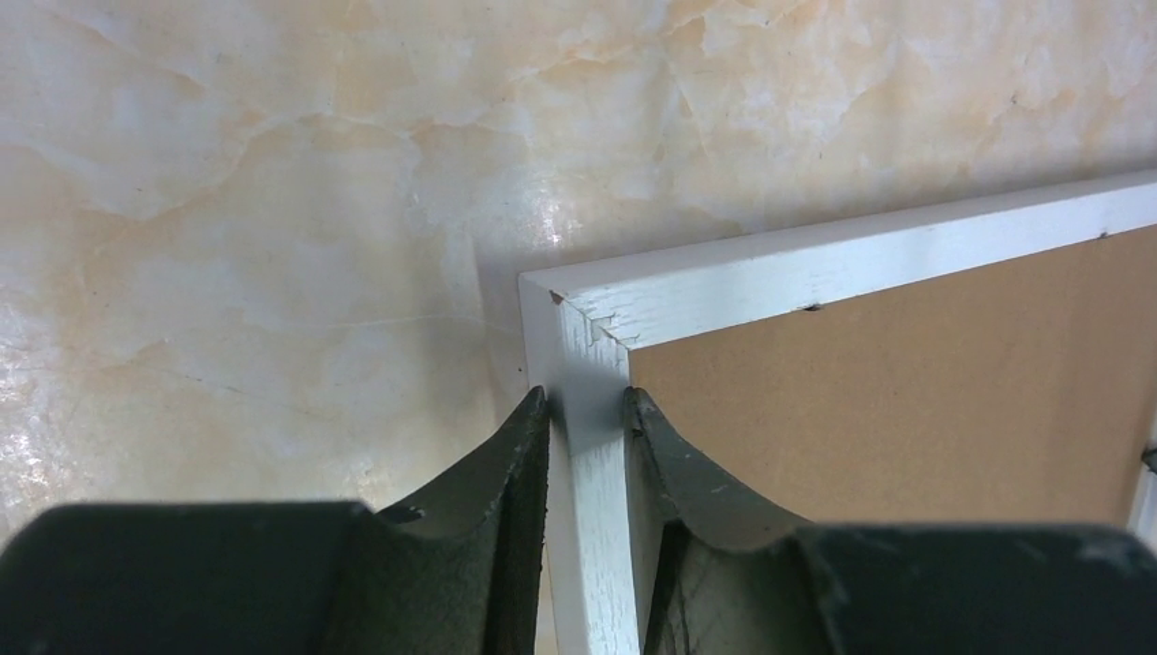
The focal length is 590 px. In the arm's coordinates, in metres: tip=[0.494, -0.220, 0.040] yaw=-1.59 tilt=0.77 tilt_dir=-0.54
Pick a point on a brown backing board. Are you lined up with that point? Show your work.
Brown backing board: at (938, 401)
Where the gripper would land if it went straight down: (588, 404)
Offset right in the picture: about 0.141 m
Offset up in the picture: about -0.021 m
Picture right, in the arm's axes = (cos(yaw), sin(yaw)) = (cos(-1.59), sin(-1.59)) = (-0.019, -1.000)
Picture up, in the arm's axes = (-sin(yaw), cos(yaw)) = (1.000, -0.019)
Move = offset right * picture right + offset up * picture up = 0.141 * (-0.019, -1.000) + (-0.021) * (1.000, -0.019) = (-0.024, -0.141) m
Target = tip + move = (0.494, -0.220) + (-0.024, -0.141) = (0.470, -0.361) m
Distance to move = sqrt((-0.024)^2 + (-0.141)^2) = 0.143 m
Lined up (within 0.02 m)? 0.143 >= 0.02, so no
